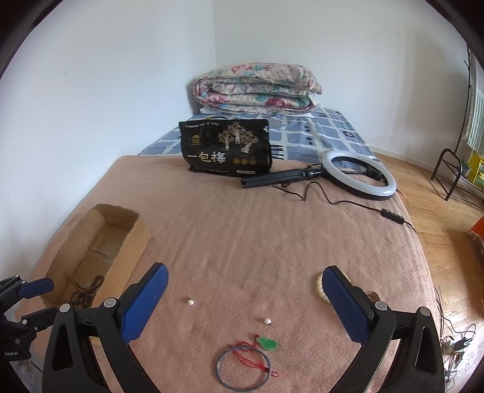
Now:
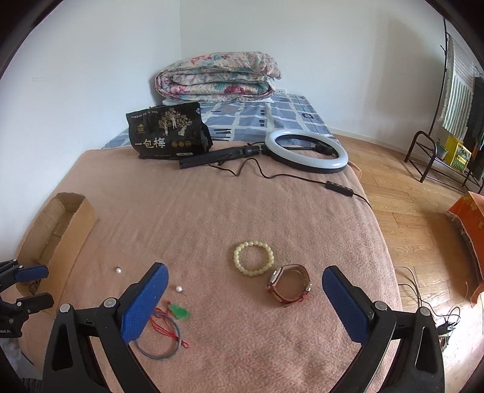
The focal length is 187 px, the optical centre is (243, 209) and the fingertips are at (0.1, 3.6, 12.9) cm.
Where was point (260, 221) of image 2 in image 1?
[335, 250]
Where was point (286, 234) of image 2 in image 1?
[357, 263]
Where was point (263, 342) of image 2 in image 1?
[344, 362]
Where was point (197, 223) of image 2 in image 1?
[276, 251]
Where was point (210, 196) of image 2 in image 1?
[283, 222]
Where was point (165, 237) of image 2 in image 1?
[242, 265]
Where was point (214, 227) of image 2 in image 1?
[294, 256]
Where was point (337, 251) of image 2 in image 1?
[397, 278]
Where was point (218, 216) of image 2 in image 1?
[295, 244]
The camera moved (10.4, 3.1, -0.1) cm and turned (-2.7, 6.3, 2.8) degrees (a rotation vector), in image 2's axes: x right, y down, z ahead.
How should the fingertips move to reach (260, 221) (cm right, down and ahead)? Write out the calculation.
Same point in image 1: (335, 250)
Lens distortion: too large to triangulate
Depth by eye ≈ 32.3 cm
Right of the camera = (x - centre x) · depth / focal length = (260 - 243) · 32.3 / 187 = 2.9 cm
Down from the camera = (y - centre y) · depth / focal length = (221 - 209) · 32.3 / 187 = 2.1 cm
From the fingertips = (right, down, depth) - fingertips = (2.9, 2.1, 32.3) - (0.1, 3.6, 12.9) = (2.8, -1.5, 19.4) cm
Between the fingers? no
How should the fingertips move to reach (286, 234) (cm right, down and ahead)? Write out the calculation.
Same point in image 1: (357, 263)
Lens distortion: too large to triangulate
Depth by eye ≈ 30.3 cm
Right of the camera = (x - centre x) · depth / focal length = (286 - 243) · 30.3 / 187 = 7.0 cm
Down from the camera = (y - centre y) · depth / focal length = (234 - 209) · 30.3 / 187 = 4.1 cm
From the fingertips = (right, down, depth) - fingertips = (7.0, 4.1, 30.3) - (0.1, 3.6, 12.9) = (6.9, 0.5, 17.4) cm
Between the fingers? no
